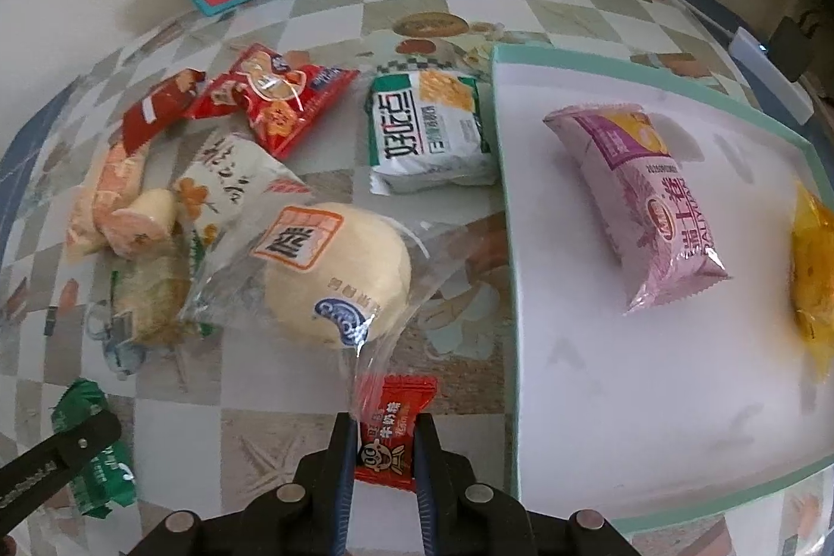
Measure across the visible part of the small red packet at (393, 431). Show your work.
Real span ≈ 3.8 cm
Opposite edges: (381, 484), (406, 375)
Apparent span = √((406 - 381)² + (484 - 375)²) = 112 px
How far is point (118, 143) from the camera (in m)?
0.19
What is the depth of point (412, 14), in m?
0.20
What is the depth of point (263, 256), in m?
0.13
